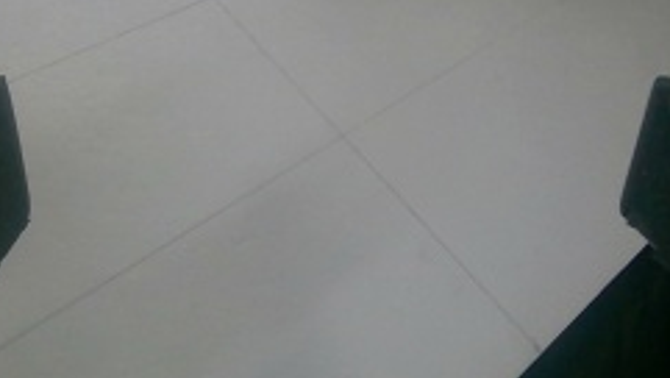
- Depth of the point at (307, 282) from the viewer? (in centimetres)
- Roughly 21.5 cm.
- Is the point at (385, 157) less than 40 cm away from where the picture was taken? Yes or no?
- Yes.
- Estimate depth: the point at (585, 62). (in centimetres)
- Roughly 30.3 cm.
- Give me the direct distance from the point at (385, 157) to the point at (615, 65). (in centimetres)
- Roughly 14.0 cm.
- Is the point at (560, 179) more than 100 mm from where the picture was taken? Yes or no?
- Yes.
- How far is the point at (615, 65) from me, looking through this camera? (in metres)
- Roughly 0.306 m.
